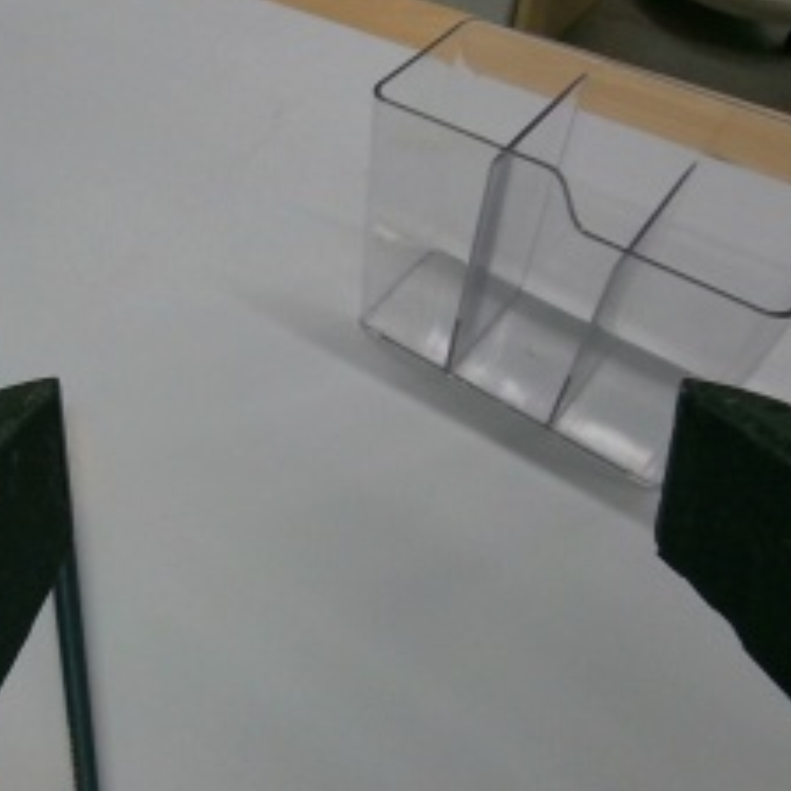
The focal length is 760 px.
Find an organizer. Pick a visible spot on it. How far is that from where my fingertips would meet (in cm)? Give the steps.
Where the fingertips would meet: at (356, 414), depth ≈ 11.2 cm
Organizer: at (610, 211), depth ≈ 25.1 cm
Forward = object depth - fingertip depth = 25.1 - 11.2 = 13.9 cm
Right of the fingertips ≈ 9.5 cm
Down from the fingertips ≈ -5.9 cm
Total distance = sqrt(forward^2 + right^2 + down^2) = sqrt(13.9^2 + 9.5^2 + (-5.9)^2) = 17.8 cm
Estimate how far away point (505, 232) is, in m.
0.224
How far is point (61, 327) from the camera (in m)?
0.302
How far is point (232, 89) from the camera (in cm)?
41.1
